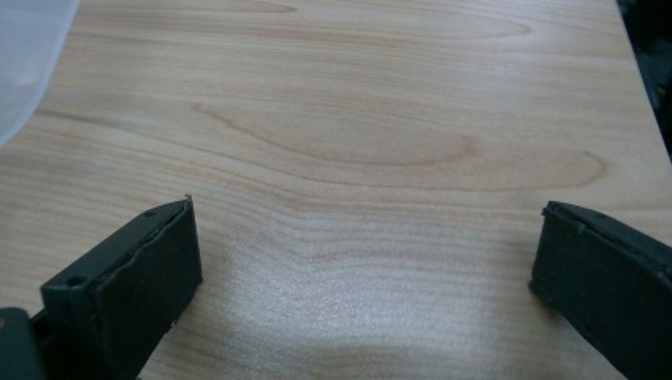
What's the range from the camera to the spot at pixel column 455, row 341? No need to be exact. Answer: Roughly 9 cm.
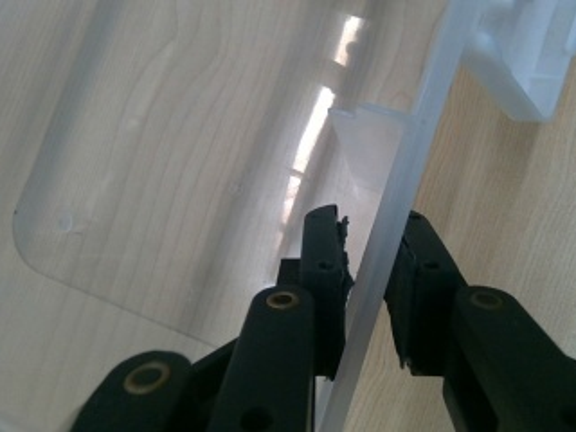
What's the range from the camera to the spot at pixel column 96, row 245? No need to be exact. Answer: Roughly 20 cm.
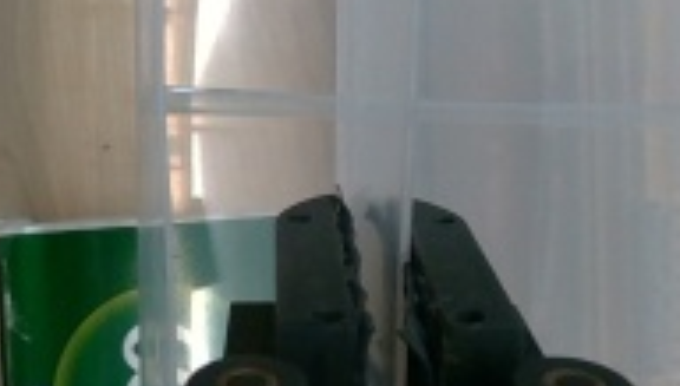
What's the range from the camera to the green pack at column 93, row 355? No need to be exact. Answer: Roughly 18 cm.
